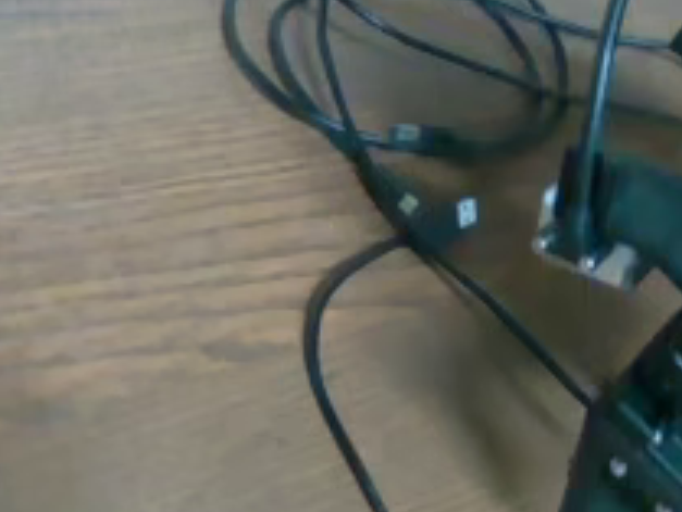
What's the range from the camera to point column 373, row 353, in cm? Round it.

About 46 cm from the camera.

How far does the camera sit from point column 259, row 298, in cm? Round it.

About 46 cm from the camera.

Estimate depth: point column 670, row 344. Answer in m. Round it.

Roughly 0.34 m.

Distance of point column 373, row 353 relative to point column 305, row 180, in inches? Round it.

Estimated: 4 in.

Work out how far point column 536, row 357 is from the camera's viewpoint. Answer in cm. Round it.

49 cm from the camera.

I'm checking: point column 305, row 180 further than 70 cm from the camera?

No

